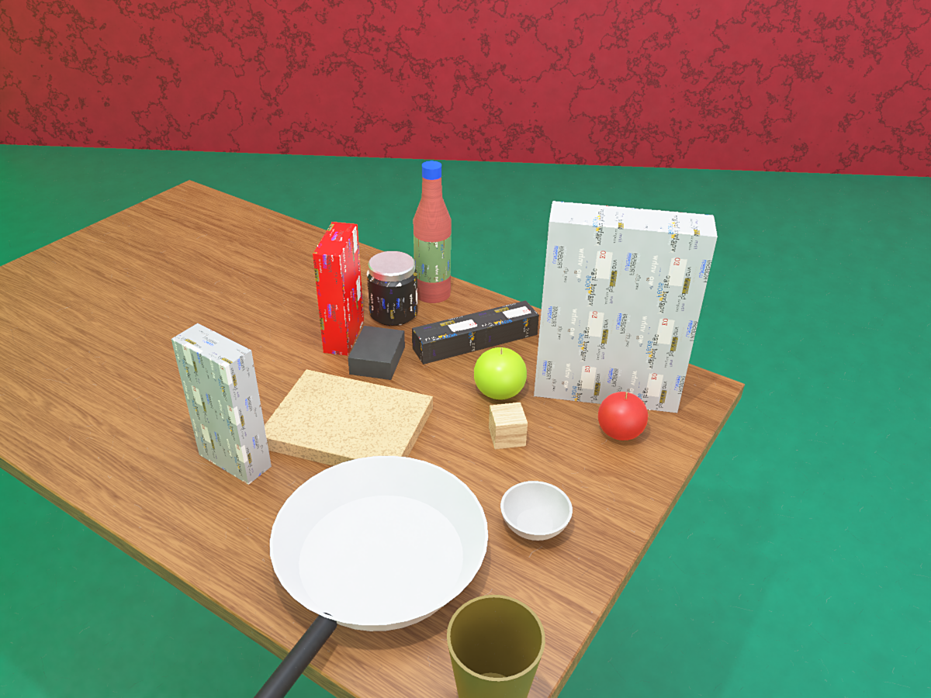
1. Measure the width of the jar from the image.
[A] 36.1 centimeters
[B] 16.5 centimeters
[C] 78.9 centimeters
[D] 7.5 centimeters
[D] 7.5 centimeters
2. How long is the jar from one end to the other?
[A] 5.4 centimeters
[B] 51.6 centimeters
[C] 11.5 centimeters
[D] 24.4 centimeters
[C] 11.5 centimeters
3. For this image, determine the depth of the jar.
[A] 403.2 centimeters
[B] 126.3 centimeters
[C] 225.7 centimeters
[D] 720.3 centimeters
[B] 126.3 centimeters
